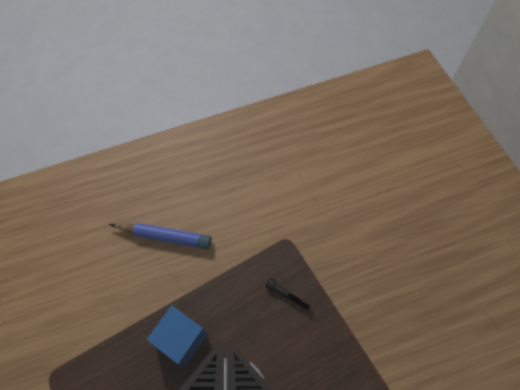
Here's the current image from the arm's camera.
To center on the bolt, the arm must translate right.
Ignoring sideways offset, the marker is ahead of the fingertips along the gripper's pointing direction by 38.3 cm.
The left/right gap between the gripper fingers and point 168,341 measures 5.7 cm left.
The lateral and vertical move bringing the gripper in line with point 324,374 is 10.2 cm right and 17.0 cm down.
In the left-right direction, the marker is displaced from the claw by 6.9 cm left.
In this image, the block sits on the gripper's left.
